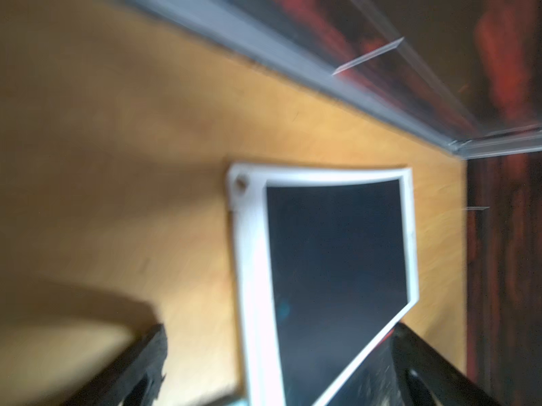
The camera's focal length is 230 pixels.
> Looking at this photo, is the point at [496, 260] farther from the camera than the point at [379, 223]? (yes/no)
yes
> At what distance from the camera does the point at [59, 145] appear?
The camera is 0.076 m from the point at [59, 145].
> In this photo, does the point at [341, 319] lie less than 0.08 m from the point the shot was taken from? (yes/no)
no
